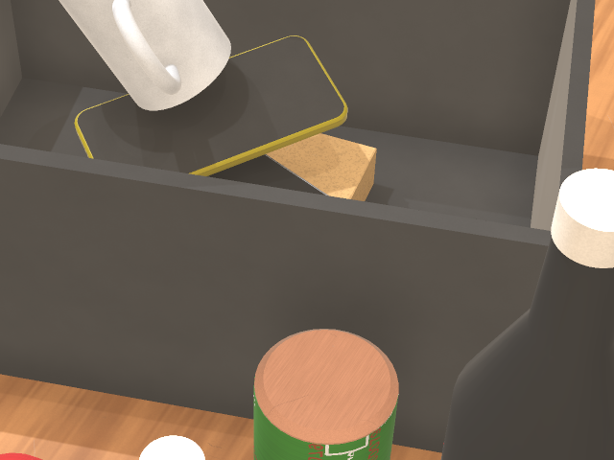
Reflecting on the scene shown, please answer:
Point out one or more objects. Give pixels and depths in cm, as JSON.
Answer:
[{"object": "phone", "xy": [223, 115], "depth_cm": 80.5}]

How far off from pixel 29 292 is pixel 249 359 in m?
0.121

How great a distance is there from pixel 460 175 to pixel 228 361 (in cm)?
24.6

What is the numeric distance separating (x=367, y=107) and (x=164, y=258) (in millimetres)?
276

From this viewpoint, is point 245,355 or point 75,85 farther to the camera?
point 75,85

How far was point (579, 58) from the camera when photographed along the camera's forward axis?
0.706 metres

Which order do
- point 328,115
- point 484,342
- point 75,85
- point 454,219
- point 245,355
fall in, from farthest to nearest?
point 75,85 > point 328,115 > point 245,355 > point 484,342 > point 454,219

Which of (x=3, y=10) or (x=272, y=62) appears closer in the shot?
(x=272, y=62)

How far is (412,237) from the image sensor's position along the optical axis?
24.50 inches

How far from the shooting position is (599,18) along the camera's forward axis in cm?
101.6

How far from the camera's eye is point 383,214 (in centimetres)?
62.1

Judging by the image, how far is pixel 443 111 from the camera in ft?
2.921

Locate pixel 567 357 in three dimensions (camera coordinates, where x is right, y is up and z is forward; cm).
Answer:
(9.2, -4.5, 47.6)

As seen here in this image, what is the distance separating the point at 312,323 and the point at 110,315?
0.357 feet

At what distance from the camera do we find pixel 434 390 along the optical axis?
0.698m

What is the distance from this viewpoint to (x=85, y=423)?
2.431 ft

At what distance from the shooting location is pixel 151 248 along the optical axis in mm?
663

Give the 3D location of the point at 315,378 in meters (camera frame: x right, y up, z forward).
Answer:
(0.004, -0.067, 0.613)
